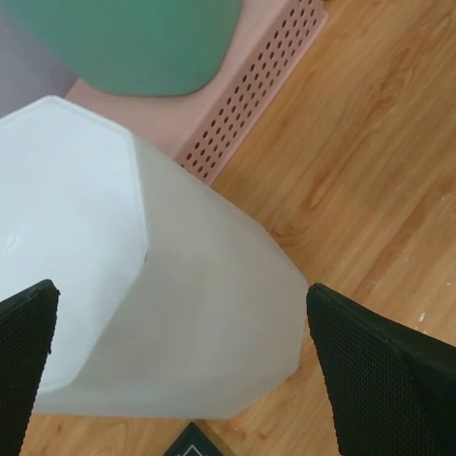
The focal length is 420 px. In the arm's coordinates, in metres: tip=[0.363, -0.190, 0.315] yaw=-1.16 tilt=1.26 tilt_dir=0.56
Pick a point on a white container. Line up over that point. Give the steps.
White container: pixel (62, 203)
Going straight down, the gripper lands at: (311, 354)
Gap right in the picture ~ -0.066 m
Gap up in the picture ~ 0.048 m
Picture right, in the arm's axes = (cos(yaw), sin(yaw)) = (cos(-1.16), sin(-1.16)) = (0.399, -0.917)
Picture up, in the arm's axes = (-sin(yaw), cos(yaw)) = (0.917, 0.399)
Move = gap right * picture right + gap up * picture up = -0.066 * (0.399, -0.917) + 0.048 * (0.917, 0.399) = (0.018, 0.080) m
Target = tip + move = (0.363, -0.190) + (0.018, 0.080) = (0.381, -0.110) m
Distance to move = sqrt(0.018**2 + 0.080**2) = 0.082 m
Already lined up (within 0.02 m)? 0.082 >= 0.02, so no
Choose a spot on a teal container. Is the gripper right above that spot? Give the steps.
Teal container: pixel (142, 47)
Going straight down, the gripper lands at: (311, 354)
Gap right in the picture ~ -0.098 m
Gap up in the picture ~ 0.255 m
Picture right, in the arm's axes = (cos(yaw), sin(yaw)) = (cos(-1.16), sin(-1.16)) = (0.399, -0.917)
Picture up, in the arm's axes = (-sin(yaw), cos(yaw)) = (0.917, 0.399)
Move = gap right * picture right + gap up * picture up = -0.098 * (0.399, -0.917) + 0.255 * (0.917, 0.399) = (0.195, 0.192) m
Target = tip + move = (0.363, -0.190) + (0.195, 0.192) = (0.558, 0.002) m
Distance to move = sqrt(0.195**2 + 0.192**2) = 0.274 m
Lined up (within 0.02 m)? 0.274 >= 0.02, so no
